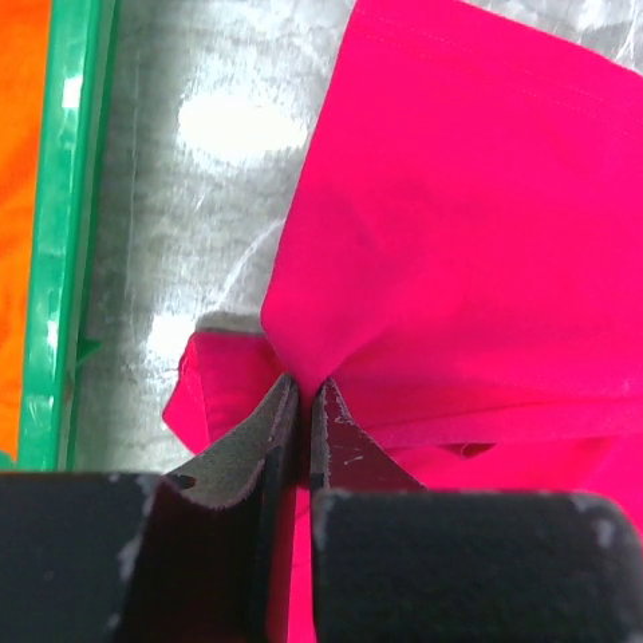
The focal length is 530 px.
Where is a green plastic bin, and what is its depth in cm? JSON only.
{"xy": [81, 23], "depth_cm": 12.7}
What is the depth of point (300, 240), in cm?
19.4
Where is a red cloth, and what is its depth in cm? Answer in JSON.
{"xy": [517, 267], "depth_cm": 20.3}
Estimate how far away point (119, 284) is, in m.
0.207
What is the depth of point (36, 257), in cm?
14.0
